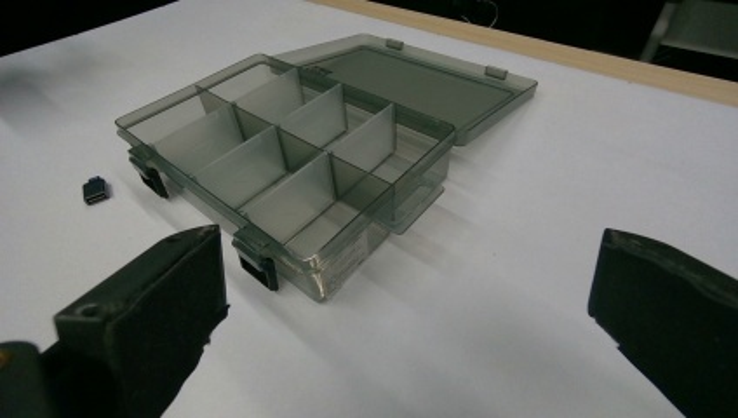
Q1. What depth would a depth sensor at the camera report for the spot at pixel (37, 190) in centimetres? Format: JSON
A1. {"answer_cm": 28.2}

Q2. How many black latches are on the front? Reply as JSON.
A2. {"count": 2}

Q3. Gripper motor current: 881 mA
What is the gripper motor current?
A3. The gripper motor current is 881 mA.

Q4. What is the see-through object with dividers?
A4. A plastic organiser box

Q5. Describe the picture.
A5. An open, see-through plastic box with dividers sits on a white table near a small dark item, with two dark gripper fingers in the foreground.

